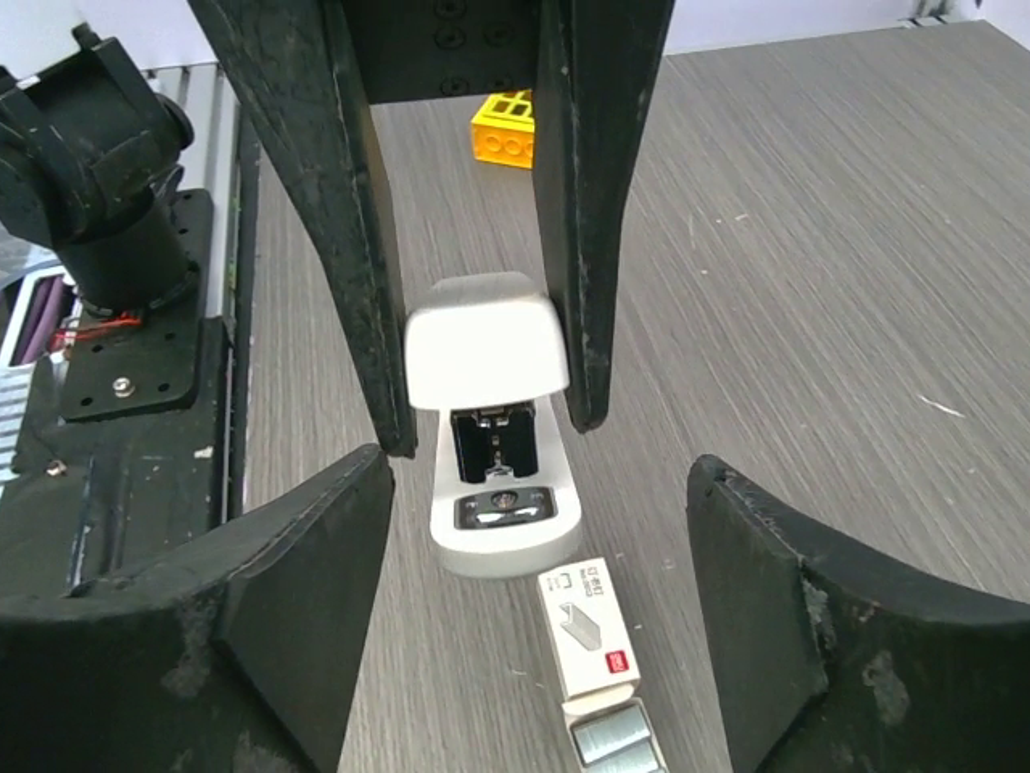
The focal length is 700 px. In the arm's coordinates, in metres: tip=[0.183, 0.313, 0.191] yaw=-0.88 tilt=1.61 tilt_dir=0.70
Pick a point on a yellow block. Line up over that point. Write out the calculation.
Yellow block: at (501, 124)
Where the gripper would land: (535, 467)
Gap right in the picture ≈ -0.033 m
Gap up in the picture ≈ 0.396 m
Picture right, in the arm's axes = (cos(yaw), sin(yaw)) = (cos(-0.88), sin(-0.88)) = (0.637, -0.771)
Picture up, in the arm's axes = (-sin(yaw), cos(yaw)) = (0.771, 0.637)
Move = gap right × picture right + gap up × picture up = -0.033 × (0.637, -0.771) + 0.396 × (0.771, 0.637) = (0.284, 0.278) m
Target = tip + move = (0.183, 0.313) + (0.284, 0.278) = (0.467, 0.591) m
Distance to move = √(0.284² + 0.278²) = 0.397 m
Lined up already (within 0.02 m)? 0.397 ≥ 0.02, so no
